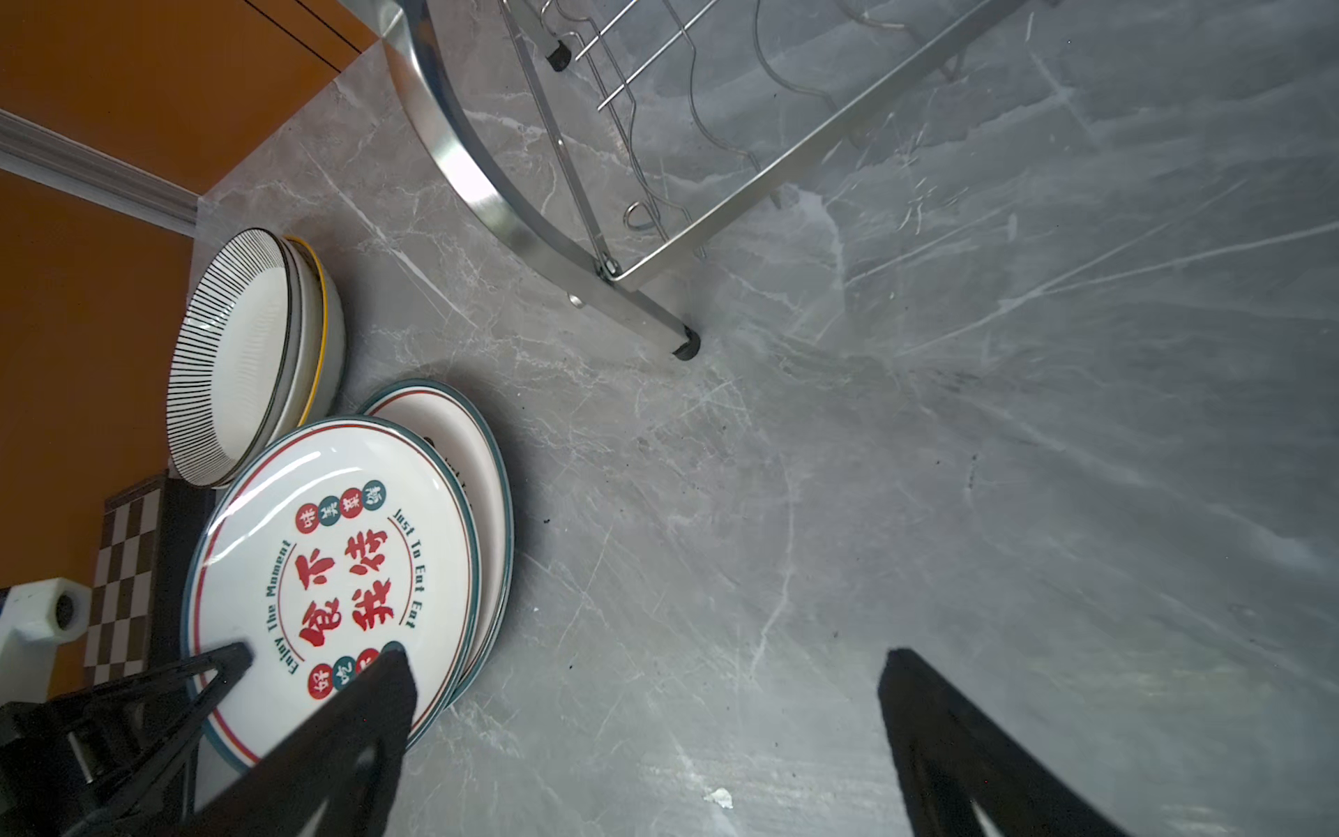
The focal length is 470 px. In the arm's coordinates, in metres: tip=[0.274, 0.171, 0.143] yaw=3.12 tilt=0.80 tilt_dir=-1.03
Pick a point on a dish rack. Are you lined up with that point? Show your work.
Dish rack: pixel (597, 283)
Where the gripper would land if lowered straight down: (799, 584)
Gap right in the picture ≈ -0.052 m
Gap up in the picture ≈ 0.110 m
Picture right, in the arm's axes = (cos(yaw), sin(yaw)) = (cos(3.12), sin(3.12)) = (-1.000, 0.022)
Picture up, in the arm's axes = (-sin(yaw), cos(yaw)) = (-0.022, -1.000)
Move = gap right × picture right + gap up × picture up = -0.052 × (-1.000, 0.022) + 0.110 × (-0.022, -1.000) = (0.050, -0.111) m
Goal = tip + move = (0.274, 0.171) + (0.050, -0.111) = (0.324, 0.060) m
Distance to move = √(0.050² + (-0.111)²) = 0.122 m
Lined up (within 0.02 m)? 0.122 ≥ 0.02, so no
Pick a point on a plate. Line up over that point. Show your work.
Plate: pixel (337, 553)
Where the gripper would land if lowered straight down: (799, 584)
Gap right in the picture ≈ -0.290 m
Gap up in the picture ≈ 0.000 m
Picture right, in the arm's axes = (cos(yaw), sin(yaw)) = (cos(3.12), sin(3.12)) = (-1.000, 0.022)
Picture up, in the arm's axes = (-sin(yaw), cos(yaw)) = (-0.022, -1.000)
Move = gap right × picture right + gap up × picture up = -0.290 × (-1.000, 0.022) + 0.000 × (-0.022, -1.000) = (0.290, -0.006) m
Goal = tip + move = (0.274, 0.171) + (0.290, -0.006) = (0.564, 0.165) m
Distance to move = √(0.290² + (-0.006)²) = 0.290 m
Already lined up (within 0.02 m)? 0.290 ≥ 0.02, so no
